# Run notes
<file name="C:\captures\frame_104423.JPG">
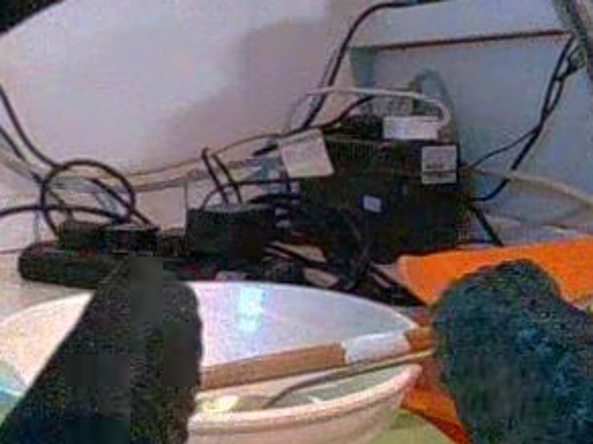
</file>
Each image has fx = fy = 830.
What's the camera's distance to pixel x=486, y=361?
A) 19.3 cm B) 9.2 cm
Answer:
B
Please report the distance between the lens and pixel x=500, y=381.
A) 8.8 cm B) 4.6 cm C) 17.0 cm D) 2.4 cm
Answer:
A
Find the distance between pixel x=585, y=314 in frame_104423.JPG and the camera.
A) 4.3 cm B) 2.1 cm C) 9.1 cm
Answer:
C
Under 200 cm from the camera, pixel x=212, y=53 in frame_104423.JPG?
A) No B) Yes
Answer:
B
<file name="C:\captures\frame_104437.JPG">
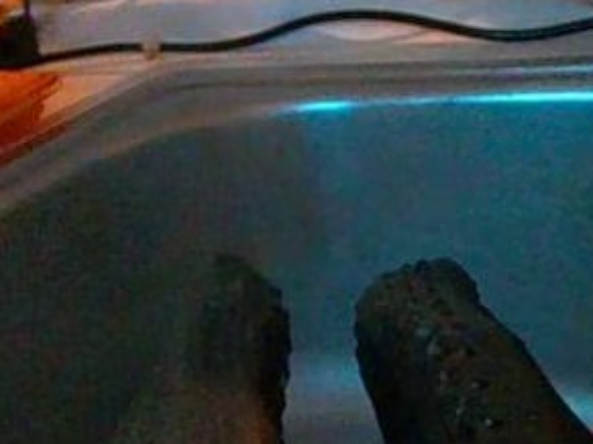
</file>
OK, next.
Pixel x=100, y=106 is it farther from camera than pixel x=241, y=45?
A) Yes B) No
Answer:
B
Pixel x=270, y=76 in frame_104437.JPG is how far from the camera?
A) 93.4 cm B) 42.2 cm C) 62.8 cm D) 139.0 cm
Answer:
B
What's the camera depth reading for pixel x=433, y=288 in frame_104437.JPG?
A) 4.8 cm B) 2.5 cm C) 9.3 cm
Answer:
C
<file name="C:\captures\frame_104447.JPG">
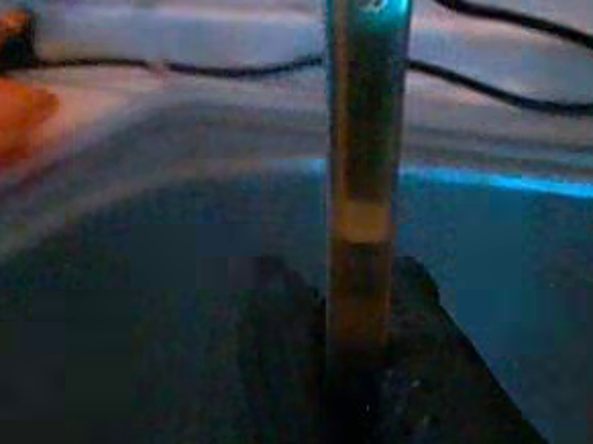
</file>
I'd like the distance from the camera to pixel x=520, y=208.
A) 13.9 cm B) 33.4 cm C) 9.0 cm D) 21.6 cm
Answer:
B
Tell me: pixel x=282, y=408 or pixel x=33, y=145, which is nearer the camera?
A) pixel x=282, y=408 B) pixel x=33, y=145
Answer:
A
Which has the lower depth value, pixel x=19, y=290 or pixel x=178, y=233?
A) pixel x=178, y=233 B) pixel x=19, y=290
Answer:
B
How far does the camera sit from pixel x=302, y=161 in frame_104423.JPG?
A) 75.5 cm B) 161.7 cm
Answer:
A
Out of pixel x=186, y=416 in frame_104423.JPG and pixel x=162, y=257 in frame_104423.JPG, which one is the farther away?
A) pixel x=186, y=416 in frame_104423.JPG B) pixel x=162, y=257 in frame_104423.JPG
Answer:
B
